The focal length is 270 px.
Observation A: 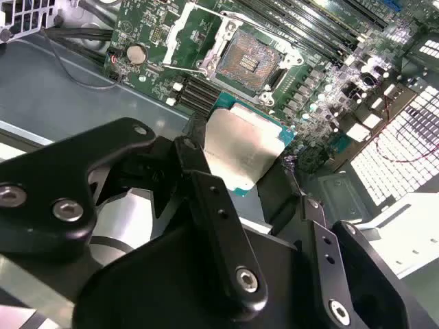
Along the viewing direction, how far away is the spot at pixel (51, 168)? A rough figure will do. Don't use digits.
Seventy millimetres
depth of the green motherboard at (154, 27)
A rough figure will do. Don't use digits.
Two hundred eighty-two millimetres
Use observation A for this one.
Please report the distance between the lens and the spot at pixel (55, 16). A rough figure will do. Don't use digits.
Two hundred eighty-eight millimetres
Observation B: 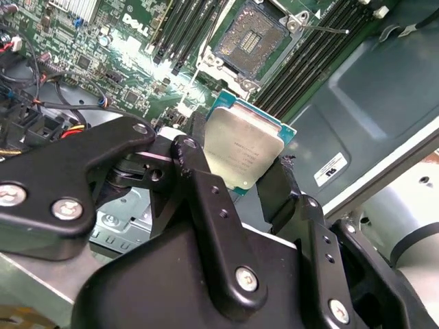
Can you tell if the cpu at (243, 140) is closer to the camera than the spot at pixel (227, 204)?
No
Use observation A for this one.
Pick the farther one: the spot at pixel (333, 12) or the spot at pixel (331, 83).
The spot at pixel (331, 83)
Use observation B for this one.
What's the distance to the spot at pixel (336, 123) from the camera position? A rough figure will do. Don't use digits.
Two hundred forty-three millimetres
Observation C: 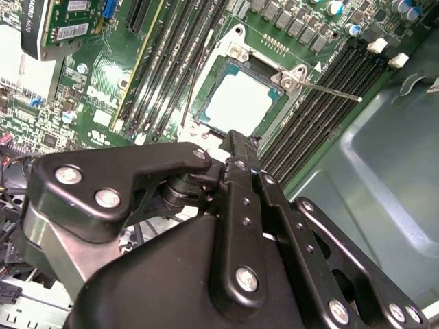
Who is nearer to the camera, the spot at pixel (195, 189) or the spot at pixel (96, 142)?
The spot at pixel (195, 189)
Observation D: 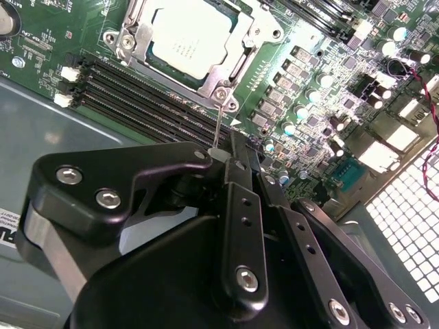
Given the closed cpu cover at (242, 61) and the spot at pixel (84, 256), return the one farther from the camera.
The closed cpu cover at (242, 61)
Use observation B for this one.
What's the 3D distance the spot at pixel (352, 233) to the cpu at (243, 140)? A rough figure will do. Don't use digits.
Sixty-six millimetres
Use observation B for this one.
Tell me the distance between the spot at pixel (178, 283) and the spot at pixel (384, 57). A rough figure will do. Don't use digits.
Two hundred sixty-one millimetres
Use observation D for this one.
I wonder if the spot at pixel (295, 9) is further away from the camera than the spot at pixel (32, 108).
No
